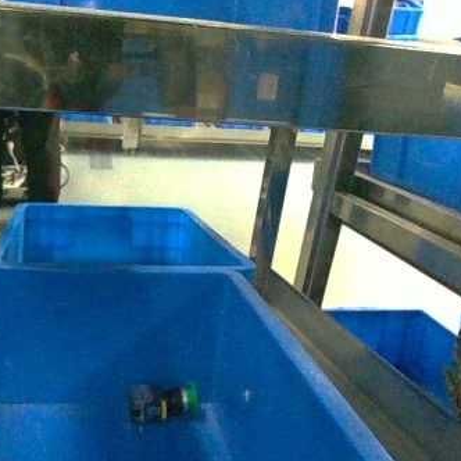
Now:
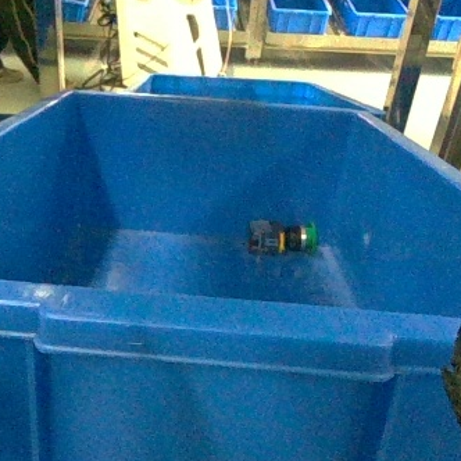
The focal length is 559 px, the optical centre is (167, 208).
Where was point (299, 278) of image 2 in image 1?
[184, 453]
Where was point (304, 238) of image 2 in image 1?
[186, 400]
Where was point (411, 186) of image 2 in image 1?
[283, 382]
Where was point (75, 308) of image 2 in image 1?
out of view
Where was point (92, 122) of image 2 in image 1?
out of view
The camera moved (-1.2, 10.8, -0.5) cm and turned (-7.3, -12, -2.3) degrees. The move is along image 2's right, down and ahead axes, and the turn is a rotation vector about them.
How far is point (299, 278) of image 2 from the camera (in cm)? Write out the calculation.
In image 1: (184, 453)
Lens distortion: small
Without the rotation = (184, 453) rotated by (7.3, 12, 2.3) degrees = (292, 380)
Disparity in y = 380 - 278 = 102 px
Pixels from centre = 380 - 208 = 172 px
Depth = (focal length × move down - pixels from centre × move ahead) / disparity = (559 × 10.8 - 172 × (-0.5)) / 102 = (6037.2 - (-86)) / 102 = 6123.2 / 102 = 60.0 cm
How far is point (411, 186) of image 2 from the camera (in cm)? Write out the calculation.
In image 1: (283, 382)
Lens distortion: small
Without the rotation = (283, 382) rotated by (7.3, 12, 2.3) degrees = (401, 322)
Disparity in y = 322 - 186 = 136 px
Pixels from centre = 322 - 208 = 114 px
Depth = (focal length × move down - pixels from centre × move ahead) / disparity = (559 × 10.8 - 114 × (-0.5)) / 136 = (6037.2 - (-57)) / 136 = 6094.2 / 136 = 44.8 cm
